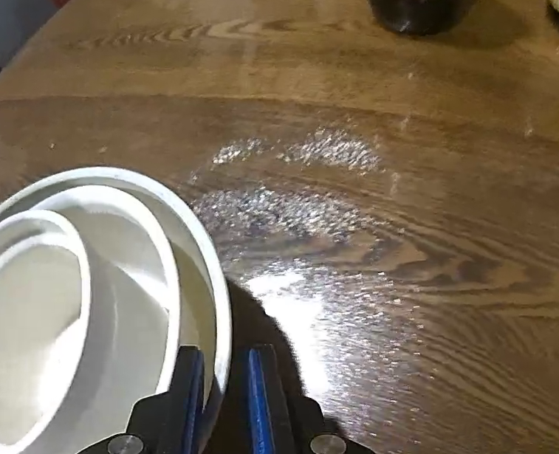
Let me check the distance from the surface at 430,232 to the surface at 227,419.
Around 125 mm.

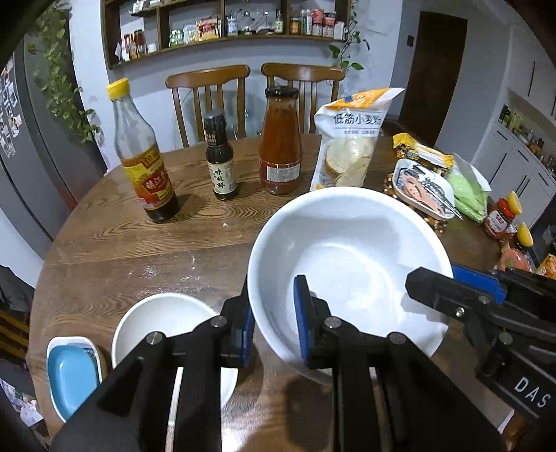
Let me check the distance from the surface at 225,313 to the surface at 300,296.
Around 36 mm.

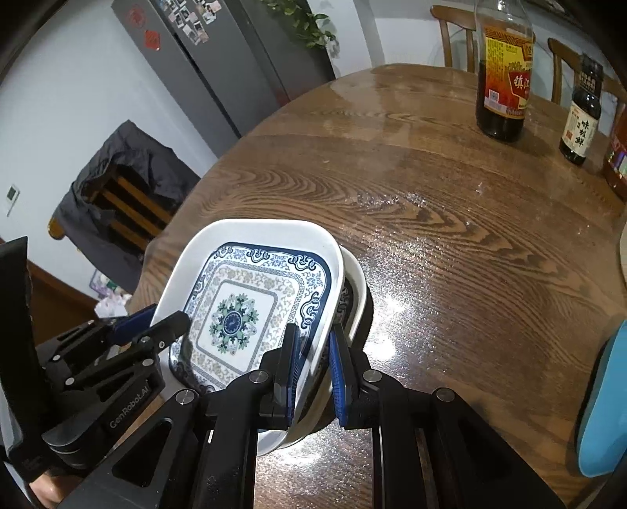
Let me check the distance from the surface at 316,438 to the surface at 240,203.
Around 235 mm.

